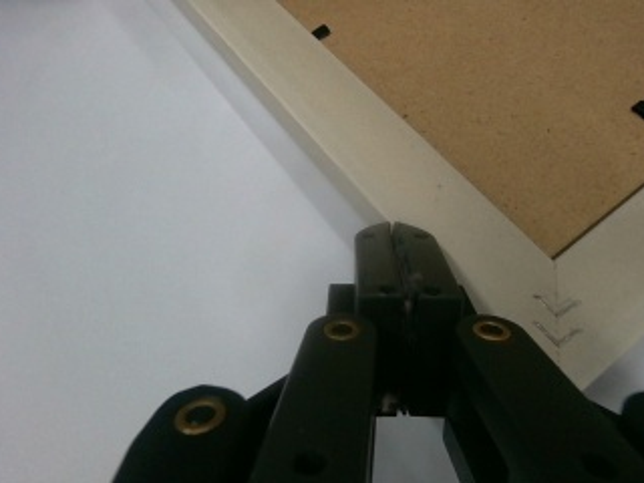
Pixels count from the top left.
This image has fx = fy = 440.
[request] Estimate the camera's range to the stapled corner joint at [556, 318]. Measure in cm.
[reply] around 8.0cm
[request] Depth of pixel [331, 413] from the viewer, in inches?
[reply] around 2.1in
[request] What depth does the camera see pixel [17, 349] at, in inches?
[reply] around 5.1in
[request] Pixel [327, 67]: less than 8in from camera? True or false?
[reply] true
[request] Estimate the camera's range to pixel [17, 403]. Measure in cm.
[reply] around 12.2cm
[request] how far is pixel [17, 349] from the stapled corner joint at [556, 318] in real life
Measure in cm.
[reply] around 14.1cm
